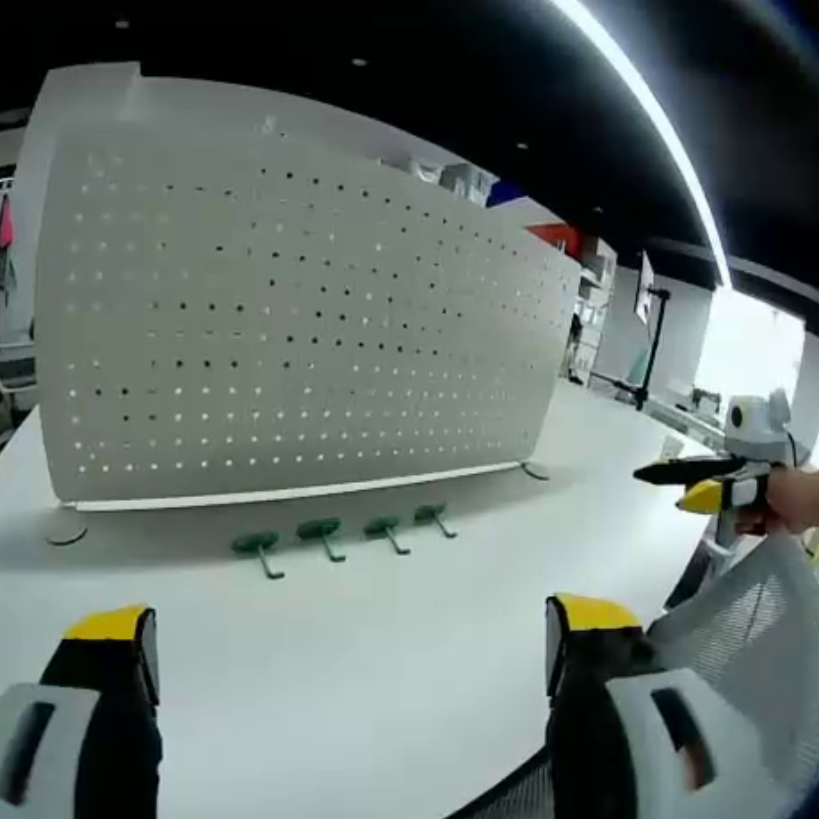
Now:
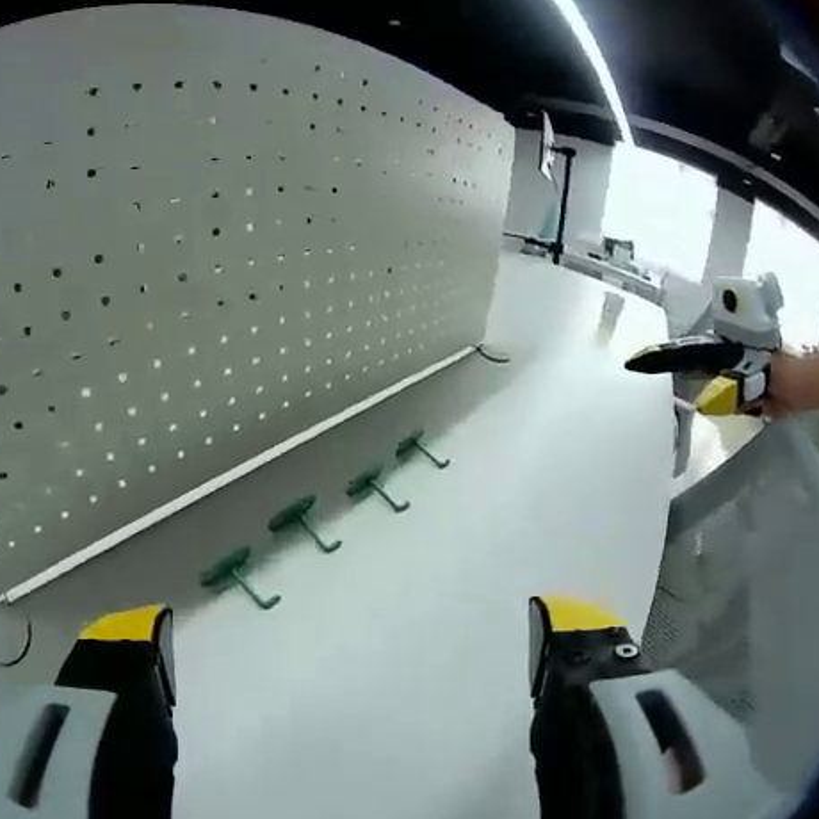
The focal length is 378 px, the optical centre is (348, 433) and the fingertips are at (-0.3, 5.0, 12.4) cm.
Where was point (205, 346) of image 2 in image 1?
[293, 390]
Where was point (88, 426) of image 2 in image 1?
[197, 413]
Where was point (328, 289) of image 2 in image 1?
[393, 377]
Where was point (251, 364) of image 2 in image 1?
[323, 415]
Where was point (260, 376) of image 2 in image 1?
[327, 427]
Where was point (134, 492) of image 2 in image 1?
[209, 473]
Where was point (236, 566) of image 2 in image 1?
[262, 545]
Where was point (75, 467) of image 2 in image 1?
[176, 436]
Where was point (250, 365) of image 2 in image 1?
[321, 416]
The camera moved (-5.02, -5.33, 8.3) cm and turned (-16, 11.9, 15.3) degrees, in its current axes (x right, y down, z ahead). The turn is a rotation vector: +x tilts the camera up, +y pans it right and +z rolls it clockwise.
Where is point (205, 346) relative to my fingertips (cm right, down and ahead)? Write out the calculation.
Same point in image 1: (293, 390)
Lens distortion: too large to triangulate
Estimated depth: about 24.4 cm
Right of the camera: about -9.9 cm
Down from the camera: about -6.1 cm
From the fingertips = (right, down, depth) - fingertips = (-9.9, -6.1, 24.4) - (-0.3, 5.0, 12.4) = (-9.6, -11.1, 12.0) cm
Would closing now pinch that exact spot? no
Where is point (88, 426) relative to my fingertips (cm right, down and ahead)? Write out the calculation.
Same point in image 1: (197, 413)
Lens distortion: noticeable, but triangulation still works here
With the camera's turn undone = (197, 413) rotated by (16, -11.9, -15.3) degrees = (72, 355)
Parallax in y = 355 - 426 = -71 px
Pixels from centre = 355 - 433 = -78 px
Depth = (focal length * move down - pixels from centre * move ahead) / parallax = (378 * (-5.33) - (-78) * 8.3) / (-71) = (-2014.74 - (-647.4)) / (-71) = -1367.34 / (-71) = 19.3 cm
Right of the camera: about -16.1 cm
Down from the camera: about -0.4 cm
From the fingertips = (right, down, depth) - fingertips = (-16.1, -0.4, 19.3) - (-0.3, 5.0, 12.4) = (-15.8, -5.4, 6.9) cm
Would closing now pinch that exact spot? no
